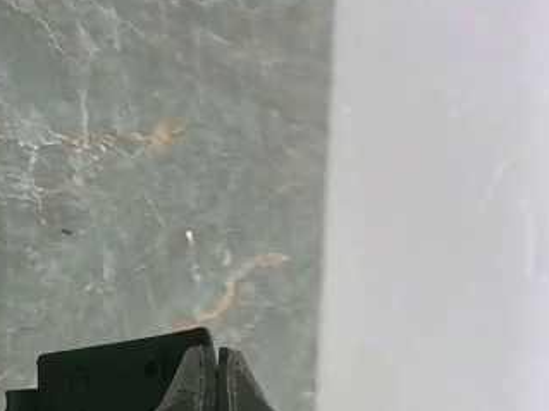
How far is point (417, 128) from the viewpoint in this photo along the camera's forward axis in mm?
605

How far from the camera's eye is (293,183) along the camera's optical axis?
0.518m

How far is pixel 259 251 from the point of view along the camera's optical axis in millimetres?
451

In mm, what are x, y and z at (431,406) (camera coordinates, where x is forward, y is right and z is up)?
(548, 129, -165)

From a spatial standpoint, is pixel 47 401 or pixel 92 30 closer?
pixel 47 401

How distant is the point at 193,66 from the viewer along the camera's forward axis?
0.374m

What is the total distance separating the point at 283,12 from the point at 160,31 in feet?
0.599

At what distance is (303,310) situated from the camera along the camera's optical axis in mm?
532

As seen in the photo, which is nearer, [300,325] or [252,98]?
[252,98]

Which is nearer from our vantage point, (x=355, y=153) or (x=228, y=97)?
(x=228, y=97)

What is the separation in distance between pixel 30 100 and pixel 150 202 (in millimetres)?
90

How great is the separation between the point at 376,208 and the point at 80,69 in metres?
0.368

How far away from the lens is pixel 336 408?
0.572 m

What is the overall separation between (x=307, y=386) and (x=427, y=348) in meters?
0.106

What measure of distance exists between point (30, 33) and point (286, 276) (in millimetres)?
291

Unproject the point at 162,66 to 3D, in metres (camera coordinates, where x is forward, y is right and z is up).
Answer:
(0.344, -0.057, 0.069)

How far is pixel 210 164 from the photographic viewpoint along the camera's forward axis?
390mm

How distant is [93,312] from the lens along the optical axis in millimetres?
280

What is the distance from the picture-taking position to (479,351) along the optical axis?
0.545 meters

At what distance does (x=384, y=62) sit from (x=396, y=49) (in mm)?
16

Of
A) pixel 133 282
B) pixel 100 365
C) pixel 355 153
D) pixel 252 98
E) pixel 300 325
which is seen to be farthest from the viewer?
pixel 355 153

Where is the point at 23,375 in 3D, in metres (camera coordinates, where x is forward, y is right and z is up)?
(0.238, -0.093, -0.063)

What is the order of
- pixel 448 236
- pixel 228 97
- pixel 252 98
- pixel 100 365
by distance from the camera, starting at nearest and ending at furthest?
pixel 100 365 → pixel 228 97 → pixel 252 98 → pixel 448 236
